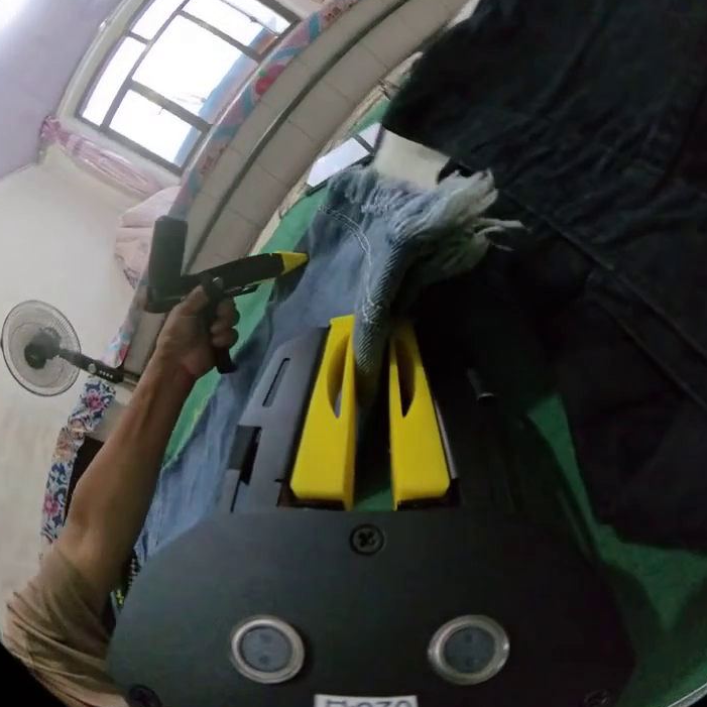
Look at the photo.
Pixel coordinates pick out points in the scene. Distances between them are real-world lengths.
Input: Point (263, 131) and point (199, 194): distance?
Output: I'd say 454 millimetres.
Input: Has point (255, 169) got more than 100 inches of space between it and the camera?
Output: No.
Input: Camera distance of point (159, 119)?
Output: 2230 millimetres, roughly.
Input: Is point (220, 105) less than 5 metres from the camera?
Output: Yes.
